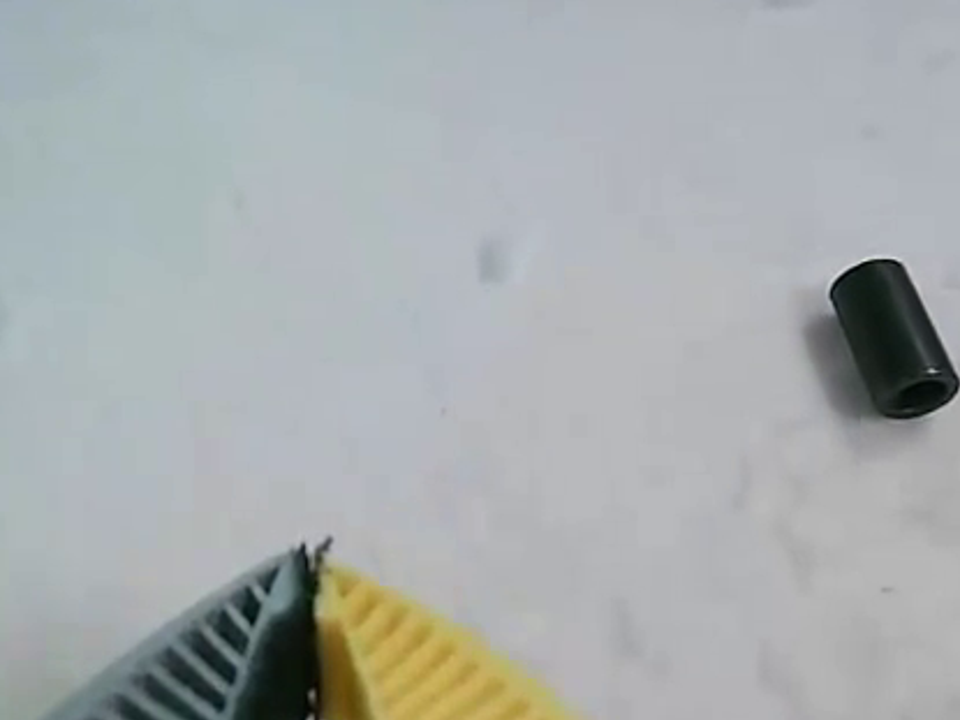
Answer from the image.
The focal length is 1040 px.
**length the sleeve near (894, 341) please
A) 1.8cm
B) 3.8cm
C) 0.9cm
D) 7.7cm**
B

**How far does the sleeve near (894, 341) lie from the point of view of this shot?
A) 10.8cm
B) 50.0cm
C) 23.3cm**
C

